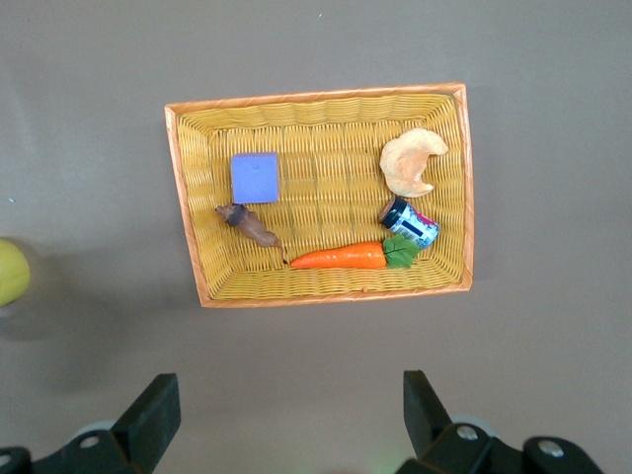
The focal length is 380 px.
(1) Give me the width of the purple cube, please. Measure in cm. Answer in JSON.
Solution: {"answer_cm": 6.2}
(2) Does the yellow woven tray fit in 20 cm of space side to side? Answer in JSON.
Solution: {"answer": false}
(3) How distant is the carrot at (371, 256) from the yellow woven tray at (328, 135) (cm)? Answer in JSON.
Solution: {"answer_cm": 18.5}
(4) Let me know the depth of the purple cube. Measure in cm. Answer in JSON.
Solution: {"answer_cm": 50.8}
